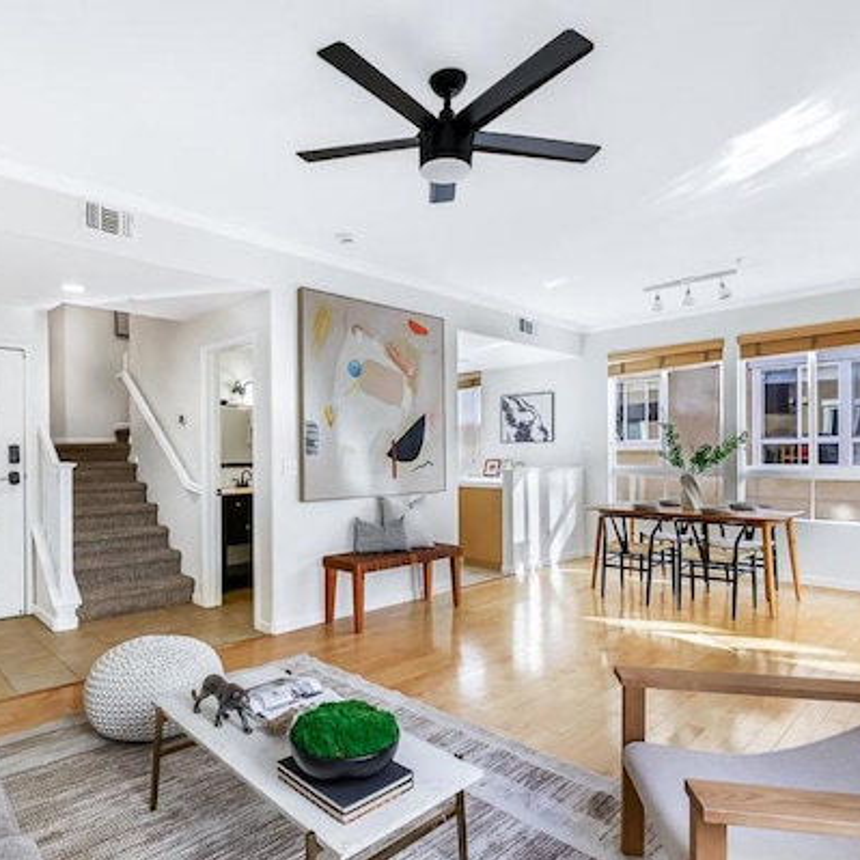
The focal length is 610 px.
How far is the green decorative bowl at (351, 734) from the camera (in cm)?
151.1
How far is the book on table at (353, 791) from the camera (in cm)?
147.6
